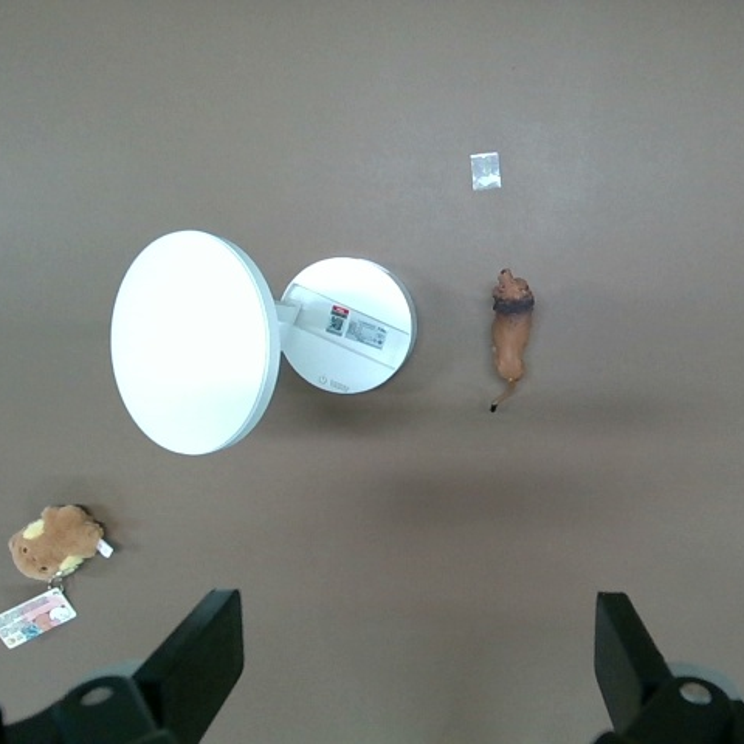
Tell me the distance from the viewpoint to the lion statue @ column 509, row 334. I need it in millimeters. 487 millimeters
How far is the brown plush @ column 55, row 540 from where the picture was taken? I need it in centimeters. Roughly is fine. 57 centimeters
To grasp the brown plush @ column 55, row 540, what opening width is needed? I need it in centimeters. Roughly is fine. 6 centimeters
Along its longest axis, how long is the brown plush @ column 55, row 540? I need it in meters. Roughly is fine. 0.08 meters
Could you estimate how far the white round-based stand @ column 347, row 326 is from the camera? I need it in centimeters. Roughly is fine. 52 centimeters
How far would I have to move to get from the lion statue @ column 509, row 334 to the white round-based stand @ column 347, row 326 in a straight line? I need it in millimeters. 141 millimeters
